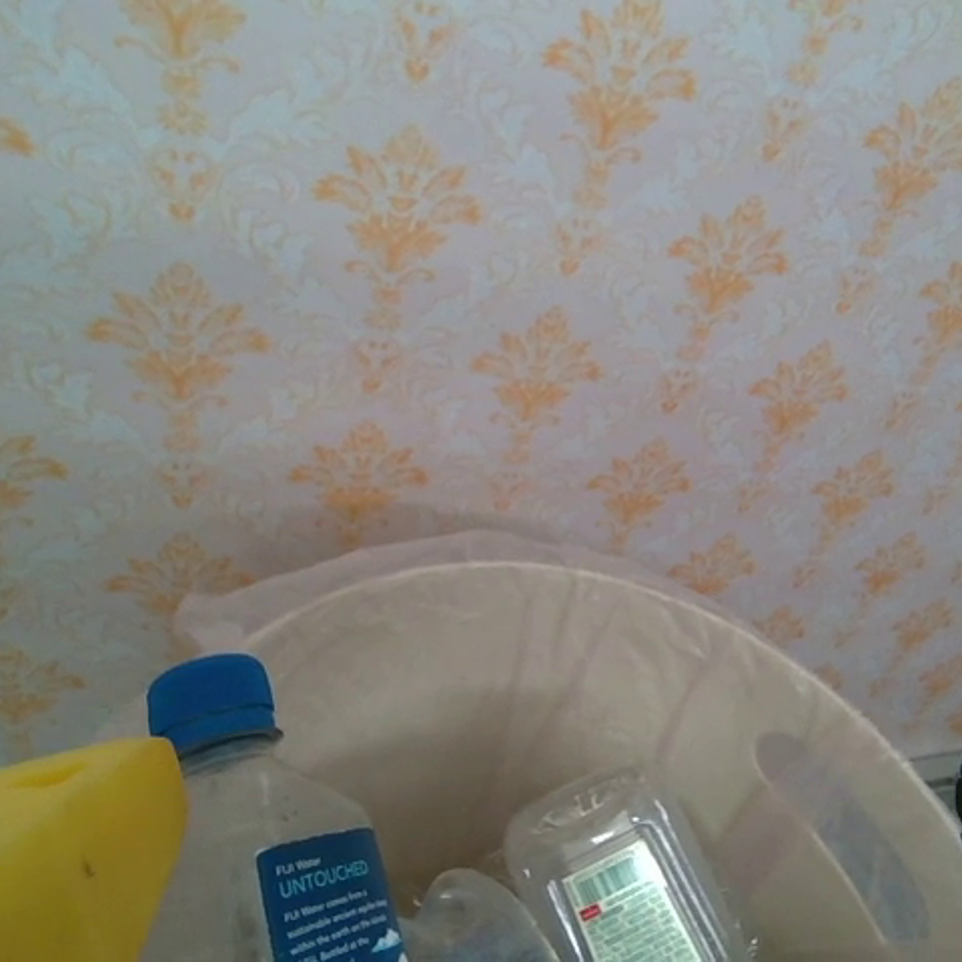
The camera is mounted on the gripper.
In image terms, to be aligned with the gripper, the blue label must travel to the right.
Along the image's vertical axis, the blue cap at (211, 700) is displaced from the blue-labelled bottle in this direction: up.
Measured along the camera's axes, the move that sends the blue cap at (211, 700) to where the blue label at (327, 900) is comes to 3.6 centimeters right, 3.8 centimeters down and 2.3 centimeters back.
to get centred horizontally in the frame, the blue-labelled bottle needs to go right.
